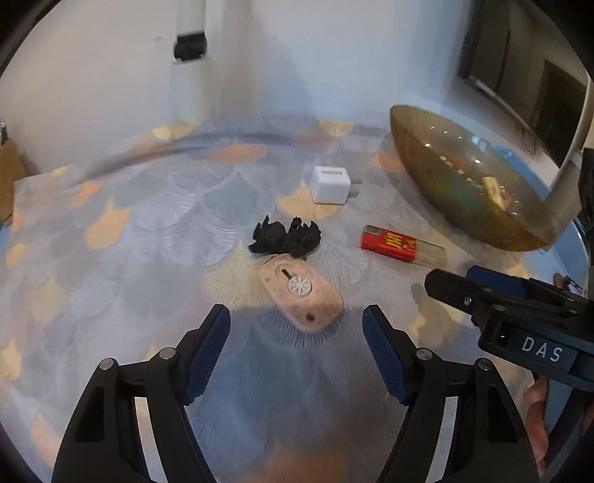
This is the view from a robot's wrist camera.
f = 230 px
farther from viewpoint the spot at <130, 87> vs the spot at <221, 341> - The spot at <130, 87>
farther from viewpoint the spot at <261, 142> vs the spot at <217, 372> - The spot at <261, 142>
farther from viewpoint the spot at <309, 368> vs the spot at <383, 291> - The spot at <383, 291>
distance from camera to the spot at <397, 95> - 29 centimetres
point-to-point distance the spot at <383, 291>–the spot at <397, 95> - 34 centimetres
